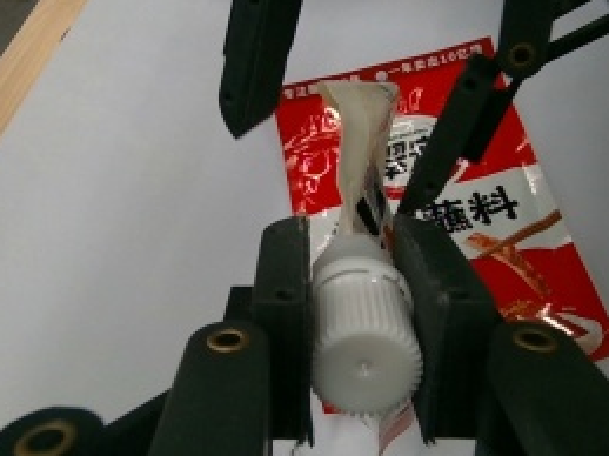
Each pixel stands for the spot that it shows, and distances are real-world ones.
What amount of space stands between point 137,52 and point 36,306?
0.228 metres

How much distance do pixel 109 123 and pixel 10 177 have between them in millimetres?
91

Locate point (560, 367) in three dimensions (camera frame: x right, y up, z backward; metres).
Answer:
(0.032, -0.018, -0.064)

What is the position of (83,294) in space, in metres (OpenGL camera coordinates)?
(-0.151, -0.046, -0.346)

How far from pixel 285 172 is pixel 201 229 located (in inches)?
2.75

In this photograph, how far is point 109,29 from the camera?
46.0cm

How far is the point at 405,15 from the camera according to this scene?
1.294 feet

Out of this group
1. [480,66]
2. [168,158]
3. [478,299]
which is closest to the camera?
[478,299]

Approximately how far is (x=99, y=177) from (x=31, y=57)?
204mm

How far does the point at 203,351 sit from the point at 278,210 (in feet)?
0.904

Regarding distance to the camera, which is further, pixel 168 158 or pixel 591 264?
pixel 168 158

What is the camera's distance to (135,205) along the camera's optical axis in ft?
1.211

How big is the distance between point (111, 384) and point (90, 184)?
0.509ft

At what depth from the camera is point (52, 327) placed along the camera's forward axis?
341 mm

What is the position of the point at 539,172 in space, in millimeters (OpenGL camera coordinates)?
(143, 34, -312)

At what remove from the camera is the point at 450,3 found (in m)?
0.390

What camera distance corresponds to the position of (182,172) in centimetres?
37.4

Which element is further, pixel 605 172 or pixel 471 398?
pixel 605 172

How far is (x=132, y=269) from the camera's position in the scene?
1.138ft

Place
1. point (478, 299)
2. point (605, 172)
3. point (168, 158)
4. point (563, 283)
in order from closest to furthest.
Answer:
point (478, 299), point (563, 283), point (605, 172), point (168, 158)

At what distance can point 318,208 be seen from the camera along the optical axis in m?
0.334

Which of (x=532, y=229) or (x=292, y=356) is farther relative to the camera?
(x=532, y=229)

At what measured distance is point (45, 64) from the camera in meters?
0.488
